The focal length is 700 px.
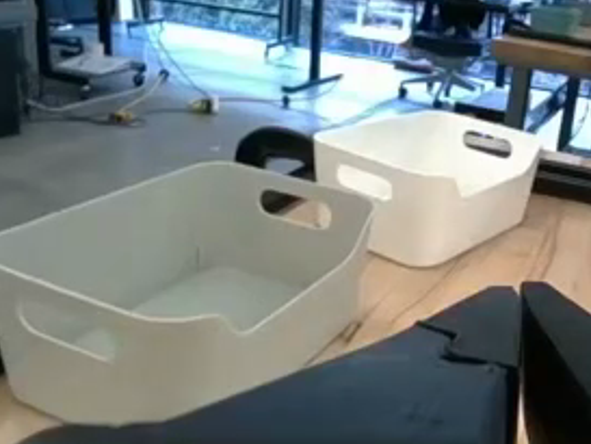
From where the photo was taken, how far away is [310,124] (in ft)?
12.171

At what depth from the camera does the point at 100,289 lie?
1.508 ft

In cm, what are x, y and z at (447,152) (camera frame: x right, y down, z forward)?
(15.5, -7.1, 70.6)

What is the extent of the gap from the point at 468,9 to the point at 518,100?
1863mm

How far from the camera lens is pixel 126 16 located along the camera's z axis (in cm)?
484.1

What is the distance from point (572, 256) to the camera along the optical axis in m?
0.582

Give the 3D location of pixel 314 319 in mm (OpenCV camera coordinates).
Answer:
(13, 56, 419)

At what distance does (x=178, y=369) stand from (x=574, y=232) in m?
0.440

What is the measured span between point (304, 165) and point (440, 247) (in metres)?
0.203

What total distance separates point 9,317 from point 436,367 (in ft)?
1.094

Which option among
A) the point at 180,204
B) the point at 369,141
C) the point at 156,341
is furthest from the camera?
the point at 369,141

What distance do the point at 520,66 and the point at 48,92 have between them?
9.254ft

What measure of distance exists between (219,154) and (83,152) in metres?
0.567

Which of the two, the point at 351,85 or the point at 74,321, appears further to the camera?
the point at 351,85

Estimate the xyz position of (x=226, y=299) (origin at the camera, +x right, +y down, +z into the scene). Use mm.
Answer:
(-44, 52, 496)

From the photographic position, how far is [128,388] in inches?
13.50

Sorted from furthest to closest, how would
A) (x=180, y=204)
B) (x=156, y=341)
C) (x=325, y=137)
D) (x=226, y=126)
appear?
(x=226, y=126) → (x=325, y=137) → (x=180, y=204) → (x=156, y=341)

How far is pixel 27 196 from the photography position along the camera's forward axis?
2814 mm

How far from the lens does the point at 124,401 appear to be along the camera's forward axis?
0.348 meters

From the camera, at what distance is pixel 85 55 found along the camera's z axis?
422.9 cm

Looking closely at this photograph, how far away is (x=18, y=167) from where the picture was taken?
3104 mm

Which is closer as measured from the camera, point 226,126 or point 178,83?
point 226,126

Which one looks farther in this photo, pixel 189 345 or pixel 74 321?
pixel 74 321
